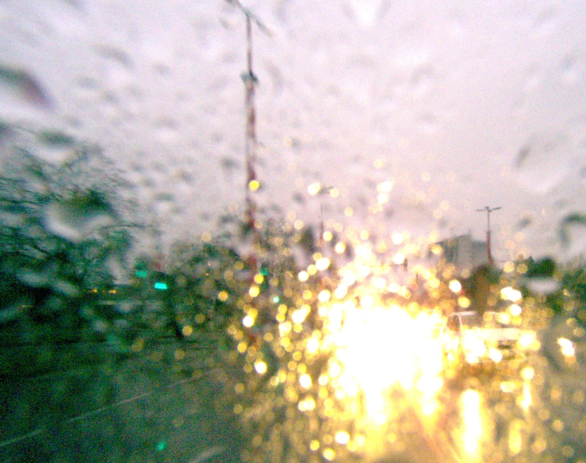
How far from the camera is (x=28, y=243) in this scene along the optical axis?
103 feet

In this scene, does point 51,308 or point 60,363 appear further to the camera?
point 51,308

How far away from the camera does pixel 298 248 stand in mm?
48720

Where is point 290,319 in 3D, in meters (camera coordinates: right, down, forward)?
(0.00, 10.15, 47.79)

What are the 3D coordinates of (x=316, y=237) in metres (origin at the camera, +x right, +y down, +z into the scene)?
(3.46, 0.88, 54.68)

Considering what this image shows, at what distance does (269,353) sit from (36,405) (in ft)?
31.6

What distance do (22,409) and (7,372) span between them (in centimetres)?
537

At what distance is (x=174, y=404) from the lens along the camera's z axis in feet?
25.5

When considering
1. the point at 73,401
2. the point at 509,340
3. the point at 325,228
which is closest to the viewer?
the point at 73,401

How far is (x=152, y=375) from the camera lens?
11975 mm

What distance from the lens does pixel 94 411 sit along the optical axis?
7.57m

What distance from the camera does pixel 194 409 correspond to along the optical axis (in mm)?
7346

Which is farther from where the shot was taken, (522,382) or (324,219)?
(324,219)

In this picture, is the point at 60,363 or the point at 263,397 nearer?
the point at 263,397

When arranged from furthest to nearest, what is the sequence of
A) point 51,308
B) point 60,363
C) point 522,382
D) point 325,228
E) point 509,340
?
point 51,308 > point 325,228 > point 60,363 > point 509,340 > point 522,382

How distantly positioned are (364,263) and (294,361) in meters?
21.8

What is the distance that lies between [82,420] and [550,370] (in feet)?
33.5

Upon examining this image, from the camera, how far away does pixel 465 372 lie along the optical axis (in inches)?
398

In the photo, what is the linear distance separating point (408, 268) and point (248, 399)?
98.7 ft

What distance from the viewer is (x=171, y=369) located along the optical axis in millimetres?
12862

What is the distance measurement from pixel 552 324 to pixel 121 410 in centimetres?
3638

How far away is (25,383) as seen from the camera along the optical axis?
37.3 ft

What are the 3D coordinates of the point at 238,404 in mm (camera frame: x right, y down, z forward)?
(-989, 3183, 7553)
